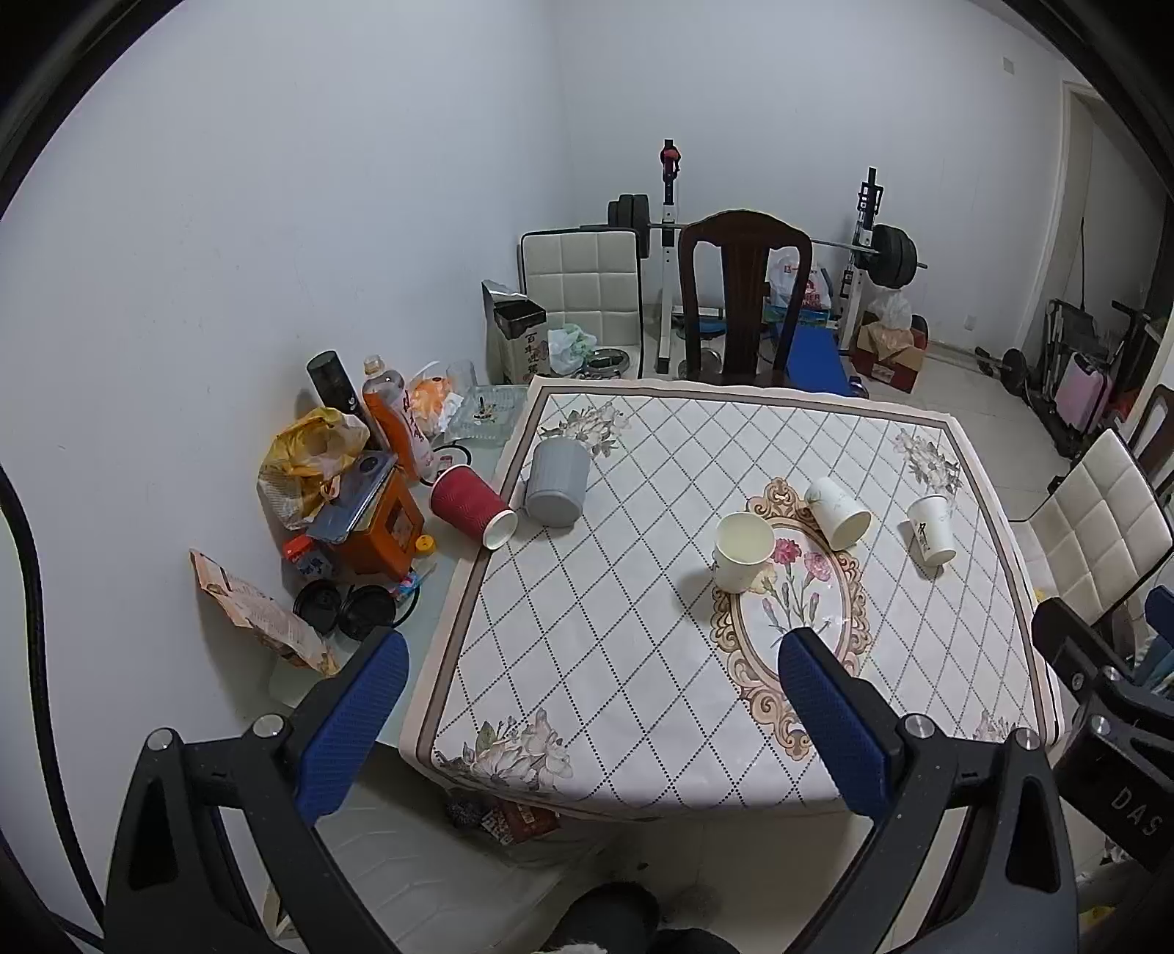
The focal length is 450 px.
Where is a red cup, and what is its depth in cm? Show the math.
Location: (472, 505)
Opposite edges: (436, 479), (513, 532)
Apparent size = √((513 − 436)² + (532 − 479)²) = 93 px
Actual size ≈ 13.5 cm
Depth = focal length × actual size ÷ apparent size = 450 × 13.5 ÷ 93 = 65.3 cm
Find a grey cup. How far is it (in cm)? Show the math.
Location: (558, 481)
Opposite edges: (548, 527), (566, 437)
Apparent size = √((566 − 548)² + (527 − 437)²) = 92 px
Actual size ≈ 13.3 cm
Depth = focal length × actual size ÷ apparent size = 450 × 13.3 ÷ 92 = 65.1 cm
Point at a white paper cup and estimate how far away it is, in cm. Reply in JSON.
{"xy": [742, 550], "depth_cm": 50.3}
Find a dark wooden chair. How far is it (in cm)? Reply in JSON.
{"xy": [741, 293], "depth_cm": 126.7}
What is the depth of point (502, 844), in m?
0.585
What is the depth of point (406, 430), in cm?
67.4
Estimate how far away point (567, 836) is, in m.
0.600
